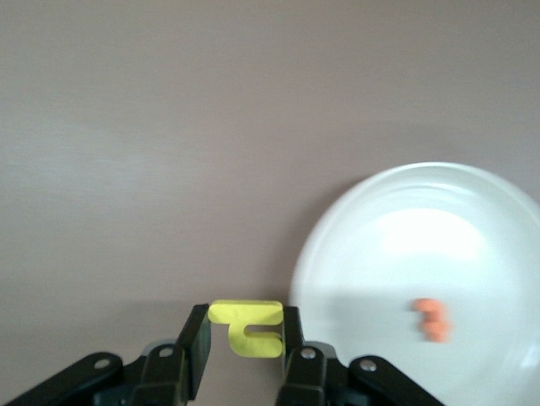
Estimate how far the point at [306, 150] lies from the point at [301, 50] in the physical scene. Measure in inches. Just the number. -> 3.1
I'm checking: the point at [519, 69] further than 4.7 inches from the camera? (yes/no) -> Yes.
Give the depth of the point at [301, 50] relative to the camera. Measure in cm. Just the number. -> 26.0
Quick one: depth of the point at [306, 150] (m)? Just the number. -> 0.252
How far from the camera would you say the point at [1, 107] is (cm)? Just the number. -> 23.3
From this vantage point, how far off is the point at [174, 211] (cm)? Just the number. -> 23.8
